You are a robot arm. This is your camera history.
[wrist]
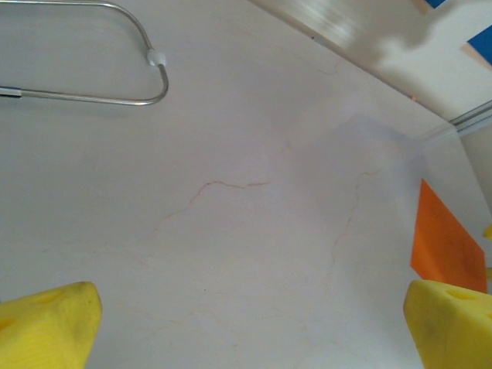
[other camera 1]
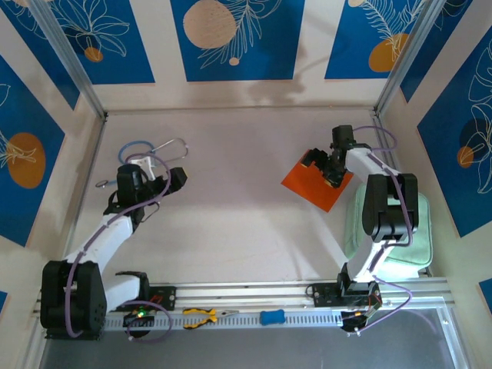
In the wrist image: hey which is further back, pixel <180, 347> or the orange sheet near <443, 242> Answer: The orange sheet near <443, 242>
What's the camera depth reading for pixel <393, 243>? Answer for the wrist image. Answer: 39.6 cm
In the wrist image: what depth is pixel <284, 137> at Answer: 34.8 cm
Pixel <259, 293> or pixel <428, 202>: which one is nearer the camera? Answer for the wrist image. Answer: Pixel <259, 293>
